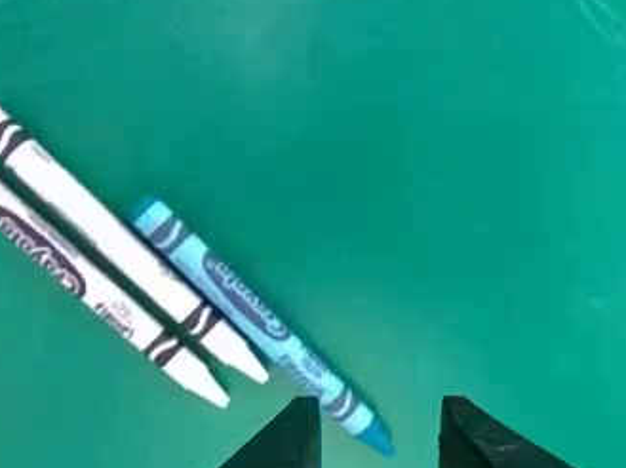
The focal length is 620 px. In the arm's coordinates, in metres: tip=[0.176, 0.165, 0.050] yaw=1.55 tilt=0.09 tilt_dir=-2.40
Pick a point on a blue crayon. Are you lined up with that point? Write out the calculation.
Blue crayon: at (263, 328)
Going straight down, the gripper lands at: (387, 333)
Offset right in the image ~ -0.031 m
Offset up in the image ~ 0.003 m
Image right, in the arm's axes = (cos(yaw), sin(yaw)) = (cos(1.55), sin(1.55)) = (0.021, 1.000)
Image up, in the arm's axes = (-sin(yaw), cos(yaw)) = (-1.000, 0.021)
Move = offset right * image right + offset up * image up = -0.031 * (0.021, 1.000) + 0.003 * (-1.000, 0.021) = (-0.004, -0.031) m
Target = tip + move = (0.176, 0.165) + (-0.004, -0.031) = (0.172, 0.134) m
Length of the move = sqrt((-0.004)**2 + (-0.031)**2) = 0.031 m
Lined up (within 0.02 m)? 0.031 >= 0.02, so no
